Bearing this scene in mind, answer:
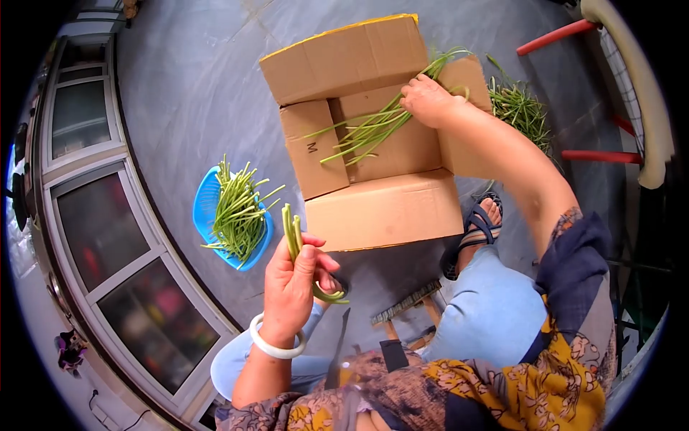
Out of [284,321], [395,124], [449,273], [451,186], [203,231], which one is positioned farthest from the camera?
[203,231]

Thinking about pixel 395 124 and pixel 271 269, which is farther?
pixel 395 124

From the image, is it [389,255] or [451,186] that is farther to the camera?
[389,255]

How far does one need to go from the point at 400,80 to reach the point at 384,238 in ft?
1.090

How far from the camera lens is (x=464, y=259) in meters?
0.452

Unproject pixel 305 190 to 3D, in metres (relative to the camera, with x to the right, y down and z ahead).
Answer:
(-0.082, -0.045, 0.494)

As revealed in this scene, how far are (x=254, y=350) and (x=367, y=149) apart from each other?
469 millimetres

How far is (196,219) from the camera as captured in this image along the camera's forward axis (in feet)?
2.003

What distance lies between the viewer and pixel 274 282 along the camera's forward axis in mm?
224

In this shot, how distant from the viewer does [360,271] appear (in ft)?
2.141

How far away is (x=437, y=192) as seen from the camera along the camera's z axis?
1.370 feet

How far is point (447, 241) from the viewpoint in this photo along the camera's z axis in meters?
0.552

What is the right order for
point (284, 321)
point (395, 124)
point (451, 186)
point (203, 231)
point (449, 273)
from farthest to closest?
1. point (203, 231)
2. point (449, 273)
3. point (395, 124)
4. point (451, 186)
5. point (284, 321)

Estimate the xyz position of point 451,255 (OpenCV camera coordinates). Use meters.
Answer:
(0.304, 0.125, 0.556)

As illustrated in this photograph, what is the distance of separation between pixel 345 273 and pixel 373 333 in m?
0.278

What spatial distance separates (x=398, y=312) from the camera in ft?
2.076

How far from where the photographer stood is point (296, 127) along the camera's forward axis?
458 mm

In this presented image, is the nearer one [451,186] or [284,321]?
[284,321]

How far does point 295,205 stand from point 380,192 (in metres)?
0.279

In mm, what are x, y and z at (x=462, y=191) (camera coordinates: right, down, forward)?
(304, -48, 499)

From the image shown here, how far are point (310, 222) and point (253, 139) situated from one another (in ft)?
1.025

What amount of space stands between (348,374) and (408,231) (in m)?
0.284

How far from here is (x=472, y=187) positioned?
1.612 feet
